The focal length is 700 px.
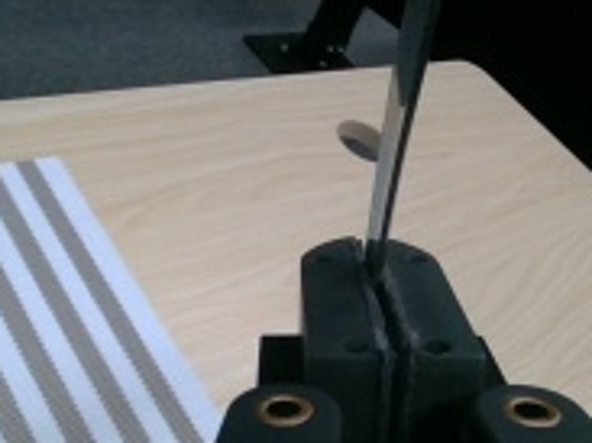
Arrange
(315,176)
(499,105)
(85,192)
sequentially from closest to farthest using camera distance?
(85,192) → (315,176) → (499,105)

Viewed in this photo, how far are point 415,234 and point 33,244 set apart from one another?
262 mm

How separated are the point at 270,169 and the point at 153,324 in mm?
166

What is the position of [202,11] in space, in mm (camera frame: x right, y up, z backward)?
(-261, 585, -1982)

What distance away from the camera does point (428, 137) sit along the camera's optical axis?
606 mm

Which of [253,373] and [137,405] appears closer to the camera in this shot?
[137,405]

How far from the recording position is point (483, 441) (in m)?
0.068

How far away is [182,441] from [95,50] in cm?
149.3

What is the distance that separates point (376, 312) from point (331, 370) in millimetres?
14

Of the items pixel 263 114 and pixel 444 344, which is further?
pixel 263 114

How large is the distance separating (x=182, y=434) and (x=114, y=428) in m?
0.031

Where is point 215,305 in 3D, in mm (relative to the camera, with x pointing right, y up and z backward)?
(-44, -47, -387)

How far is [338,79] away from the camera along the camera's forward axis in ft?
2.018

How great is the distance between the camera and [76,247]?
1.232ft

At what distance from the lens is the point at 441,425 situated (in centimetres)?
8.0

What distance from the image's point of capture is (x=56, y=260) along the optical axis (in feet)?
1.197

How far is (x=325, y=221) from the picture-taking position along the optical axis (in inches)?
18.66

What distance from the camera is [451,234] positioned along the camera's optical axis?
522 millimetres

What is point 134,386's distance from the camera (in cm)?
33.3

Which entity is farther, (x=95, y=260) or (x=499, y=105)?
(x=499, y=105)

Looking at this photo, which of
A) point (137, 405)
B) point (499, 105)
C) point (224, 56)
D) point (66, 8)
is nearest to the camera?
point (137, 405)

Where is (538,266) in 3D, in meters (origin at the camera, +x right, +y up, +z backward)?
(0.187, -0.035, -0.539)

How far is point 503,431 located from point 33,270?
0.326 metres
